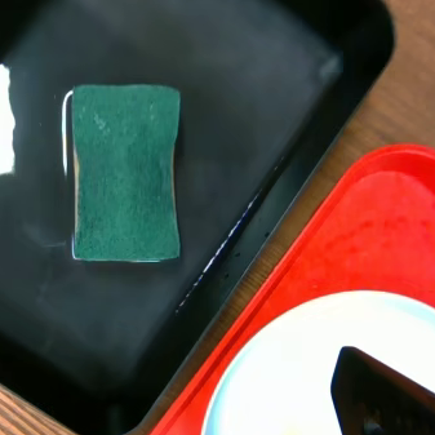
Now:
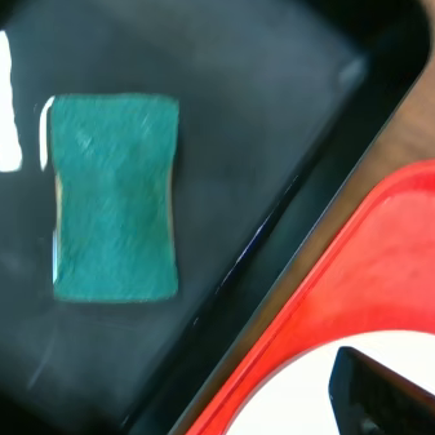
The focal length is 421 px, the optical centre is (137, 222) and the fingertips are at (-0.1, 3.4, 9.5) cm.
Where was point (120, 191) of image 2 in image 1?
[131, 166]
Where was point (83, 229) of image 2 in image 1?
[99, 199]
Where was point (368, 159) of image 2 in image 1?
[344, 143]
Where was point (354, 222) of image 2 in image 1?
[332, 198]
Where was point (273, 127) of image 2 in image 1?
[261, 115]
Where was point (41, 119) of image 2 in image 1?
[63, 106]
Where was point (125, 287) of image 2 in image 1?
[136, 248]
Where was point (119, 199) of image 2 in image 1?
[130, 172]
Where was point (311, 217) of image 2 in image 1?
[294, 191]
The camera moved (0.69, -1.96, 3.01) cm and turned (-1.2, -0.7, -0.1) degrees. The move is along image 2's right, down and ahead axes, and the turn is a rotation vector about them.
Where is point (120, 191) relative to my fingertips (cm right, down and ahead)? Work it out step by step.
Match in image 1: (131, 166)
Lens distortion: small
With the camera's turn undone = (131, 166) rotated by (1.2, 0.7, 0.1) degrees = (136, 157)
Parallax in y = 157 - 191 = -34 px
Pixels from centre = 157 - 222 = -65 px
Depth = (focal length * move down - pixels from centre * move ahead) / parallax = (421 * (-1.96) - (-65) * 3.01) / (-34) = (-825.16 - (-195.65)) / (-34) = -629.51 / (-34) = 18.5 cm
Right of the camera = (x - centre x) * depth / focal length = (120 - 137) * 18.5 / 421 = -0.7 cm
Down from the camera = (y - centre y) * depth / focal length = (191 - 222) * 18.5 / 421 = -1.4 cm
From the fingertips = (right, down, depth) - fingertips = (-0.7, -1.4, 18.5) - (-0.1, 3.4, 9.5) = (-0.6, -4.8, 9.0) cm
Would the fingertips close on that exact spot? no
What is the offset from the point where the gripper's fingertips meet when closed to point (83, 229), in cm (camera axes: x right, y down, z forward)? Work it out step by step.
Match in image 1: (99, 199)
Lens distortion: small
With the camera's turn undone = (99, 199) rotated by (1.2, 0.7, 0.1) degrees = (104, 190)
Parallax in y = 190 - 229 = -39 px
Pixels from centre = 190 - 222 = -32 px
Depth = (focal length * move down - pixels from centre * move ahead) / parallax = (421 * (-1.96) - (-32) * 3.01) / (-39) = (-825.16 - (-96.32)) / (-39) = -728.84 / (-39) = 18.7 cm
Right of the camera = (x - centre x) * depth / focal length = (83 - 137) * 18.7 / 421 = -2.4 cm
Down from the camera = (y - centre y) * depth / focal length = (229 - 222) * 18.7 / 421 = 0.3 cm
From the fingertips = (right, down, depth) - fingertips = (-2.4, 0.3, 18.7) - (-0.1, 3.4, 9.5) = (-2.3, -3.1, 9.2) cm
Would the fingertips close on that exact spot? no
